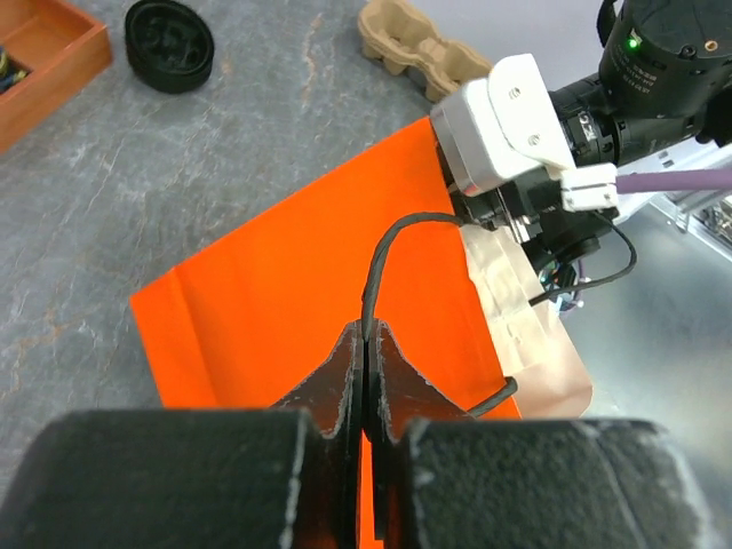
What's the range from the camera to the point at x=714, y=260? 29.1 in
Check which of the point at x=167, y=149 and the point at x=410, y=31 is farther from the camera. the point at x=410, y=31
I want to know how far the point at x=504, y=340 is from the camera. 9.6 in
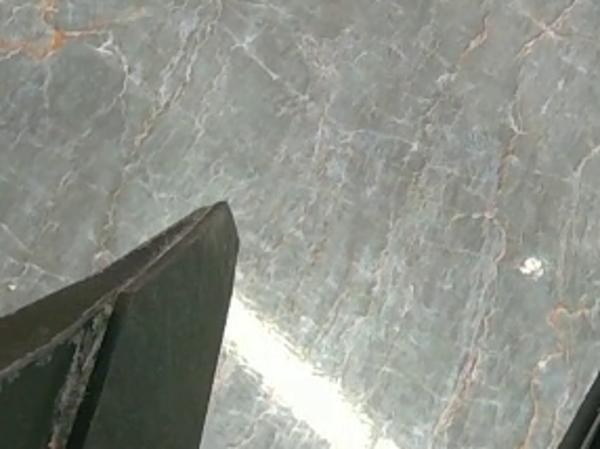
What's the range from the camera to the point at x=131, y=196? 13.7 in
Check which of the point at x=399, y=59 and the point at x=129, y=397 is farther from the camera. the point at x=399, y=59
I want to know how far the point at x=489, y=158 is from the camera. 16.5 in
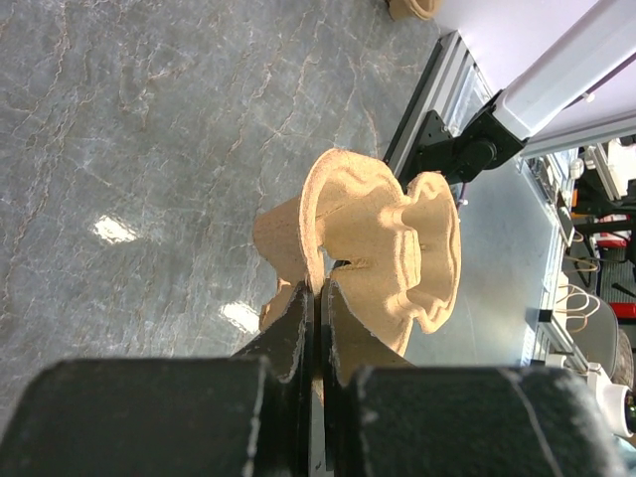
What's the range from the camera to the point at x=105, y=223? 11.4 in
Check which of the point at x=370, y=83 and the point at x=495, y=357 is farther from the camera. the point at x=495, y=357
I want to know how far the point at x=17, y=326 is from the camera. 9.8 in
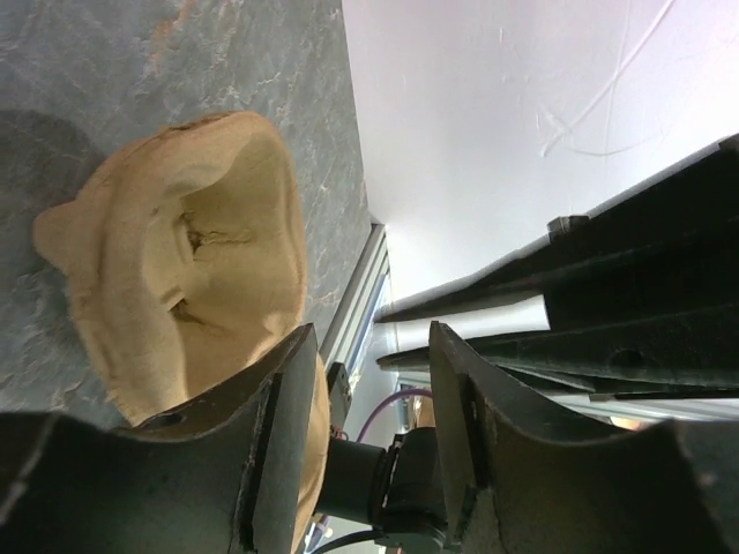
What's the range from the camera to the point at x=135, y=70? 7.0 in
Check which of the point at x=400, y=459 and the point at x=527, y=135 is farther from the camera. the point at x=527, y=135
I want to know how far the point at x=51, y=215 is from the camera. 5.7 in
